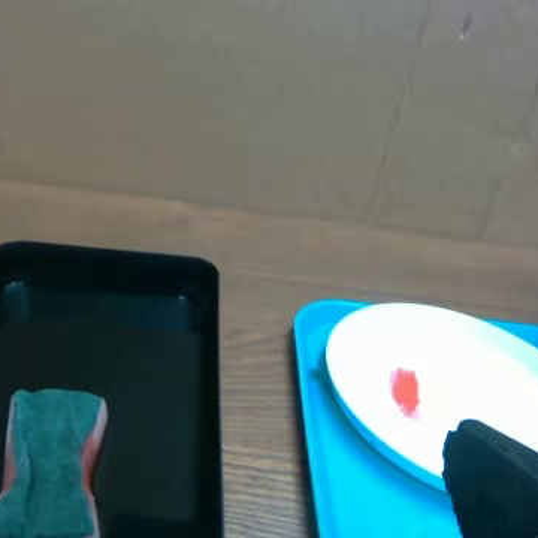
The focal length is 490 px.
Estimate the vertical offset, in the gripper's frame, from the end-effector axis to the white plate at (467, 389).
down by 167 mm
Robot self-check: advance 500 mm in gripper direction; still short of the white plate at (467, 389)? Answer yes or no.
no
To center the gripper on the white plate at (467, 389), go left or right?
right
